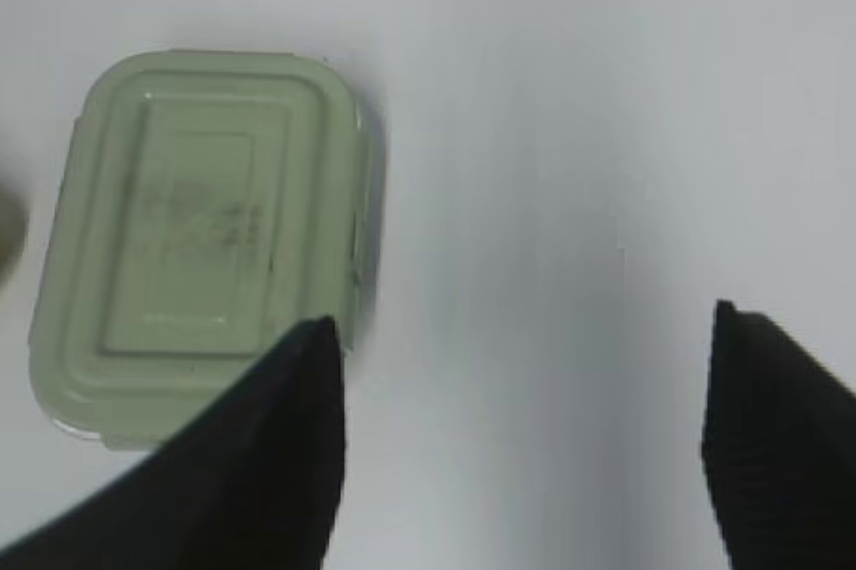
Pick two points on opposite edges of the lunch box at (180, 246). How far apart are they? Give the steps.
Actual size ≈ 11.9 cm
Endpoints: (52, 220), (375, 287)
Size in pixels = √((375 − 52)² + (287 − 220)²) = 330 px
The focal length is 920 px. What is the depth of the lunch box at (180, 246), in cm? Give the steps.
Depth = focal length × actual size ÷ size in pixels = 920 × 11.9 ÷ 330 = 33.2 cm
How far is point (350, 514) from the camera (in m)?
0.346
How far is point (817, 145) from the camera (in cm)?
41.3
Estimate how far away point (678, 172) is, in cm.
40.4
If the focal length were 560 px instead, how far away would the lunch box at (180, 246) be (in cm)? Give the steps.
Depth = focal length × actual size ÷ size in pixels = 560 × 11.9 ÷ 330 = 20.2 cm
